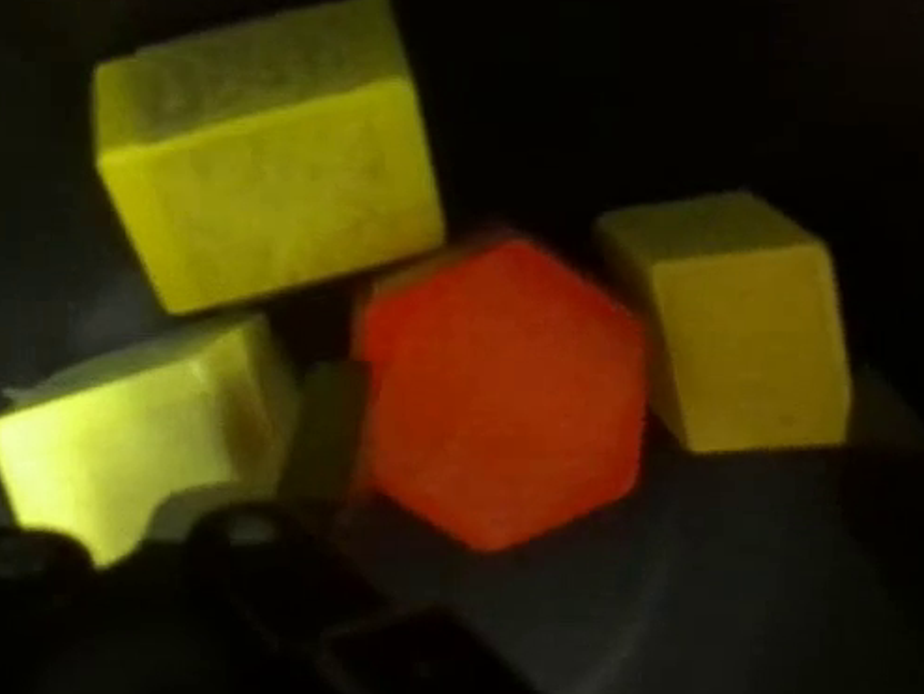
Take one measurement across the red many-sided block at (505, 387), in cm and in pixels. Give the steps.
Physical span: about 3.6 cm
Edge pixels: (491, 242), (521, 541)
Apparent span = sqrt((521 - 491)^2 + (541 - 242)^2) = 301 px
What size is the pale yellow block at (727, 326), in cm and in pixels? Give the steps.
Physical span: about 3.1 cm
Edge pixels: (706, 197), (747, 448)
Apparent span = sqrt((747 - 706)^2 + (448 - 197)^2) = 254 px
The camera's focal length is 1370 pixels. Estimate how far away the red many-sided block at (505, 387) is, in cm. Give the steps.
Distance from the camera = focal length * physical span / apparent span = 1370 * 3.6 / 301 = 16.4 cm
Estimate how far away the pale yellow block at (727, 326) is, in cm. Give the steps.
Distance from the camera = focal length * physical span / apparent span = 1370 * 3.1 / 254 = 16.7 cm
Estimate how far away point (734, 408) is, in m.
0.165
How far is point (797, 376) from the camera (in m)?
0.164
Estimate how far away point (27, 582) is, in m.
0.110
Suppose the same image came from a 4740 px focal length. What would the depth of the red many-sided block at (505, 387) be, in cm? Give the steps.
Distance from the camera = focal length * physical span / apparent span = 4740 * 3.6 / 301 = 56.7 cm
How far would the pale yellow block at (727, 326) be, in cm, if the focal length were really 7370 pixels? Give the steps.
Distance from the camera = focal length * physical span / apparent span = 7370 * 3.1 / 254 = 89.9 cm
